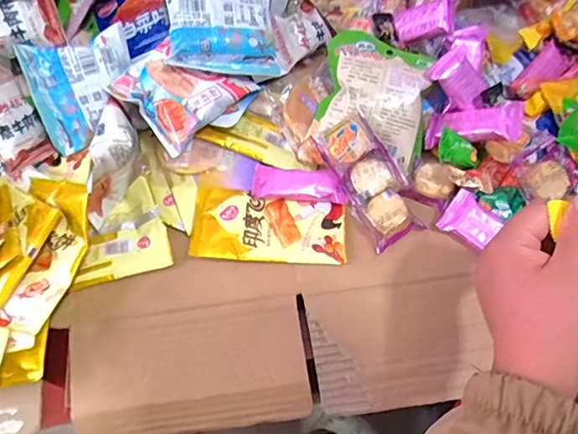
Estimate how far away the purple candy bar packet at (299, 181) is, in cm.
48.9
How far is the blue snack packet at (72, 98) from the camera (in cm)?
52.4
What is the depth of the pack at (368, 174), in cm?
47.7
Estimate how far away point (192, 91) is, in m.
0.477
